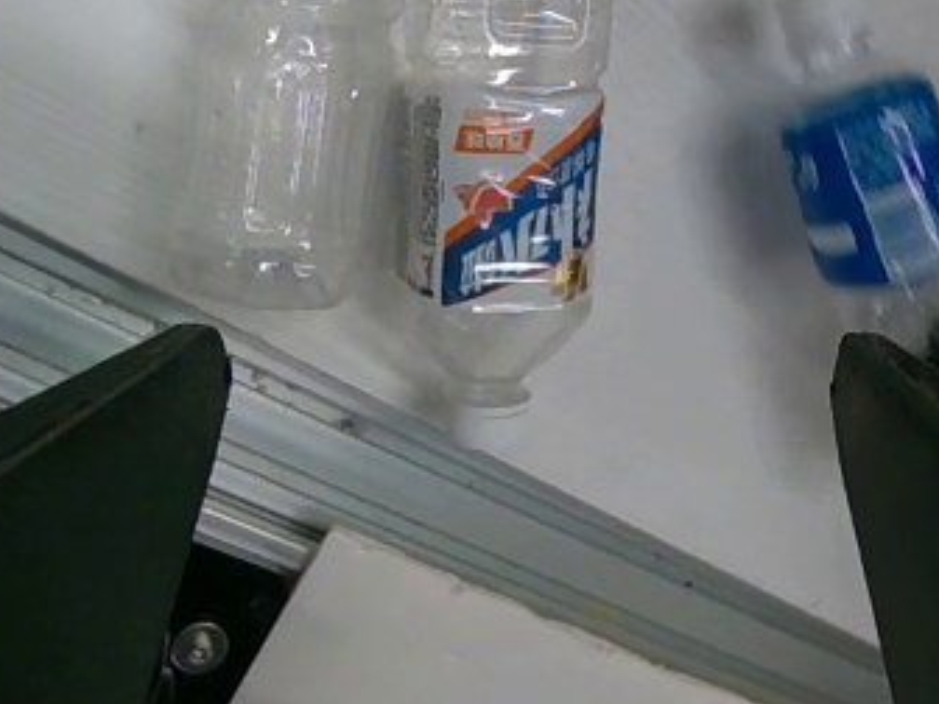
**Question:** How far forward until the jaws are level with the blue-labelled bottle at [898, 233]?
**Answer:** 16.8 centimetres ahead.

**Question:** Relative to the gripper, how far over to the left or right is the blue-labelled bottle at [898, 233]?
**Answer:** About 12.5 centimetres right.

